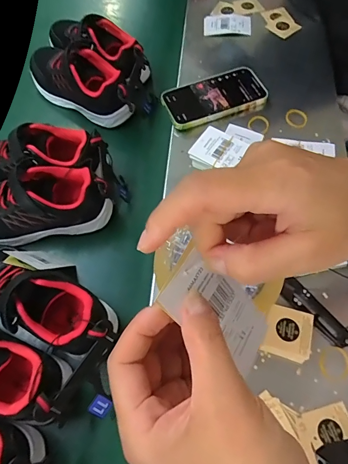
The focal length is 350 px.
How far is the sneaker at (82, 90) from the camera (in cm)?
55.5
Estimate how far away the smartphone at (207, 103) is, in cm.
52.7
